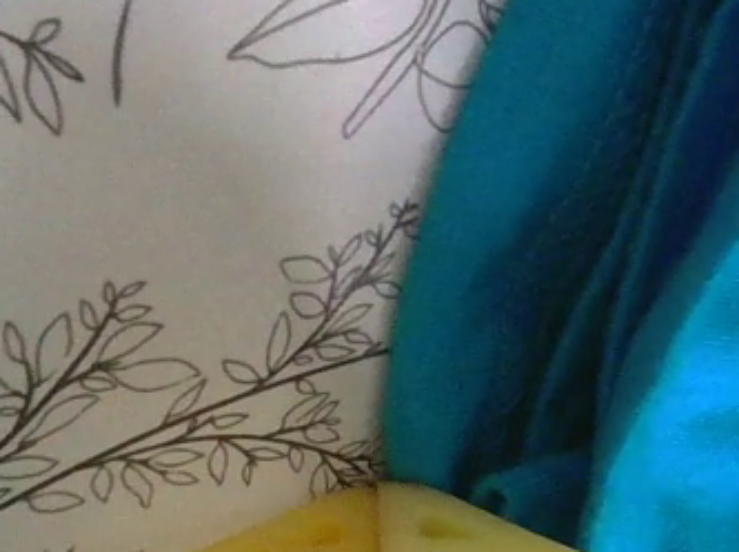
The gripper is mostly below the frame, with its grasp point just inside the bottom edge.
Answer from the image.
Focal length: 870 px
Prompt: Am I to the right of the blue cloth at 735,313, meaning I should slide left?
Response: no

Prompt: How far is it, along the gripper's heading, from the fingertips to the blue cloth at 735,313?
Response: 0.014 m

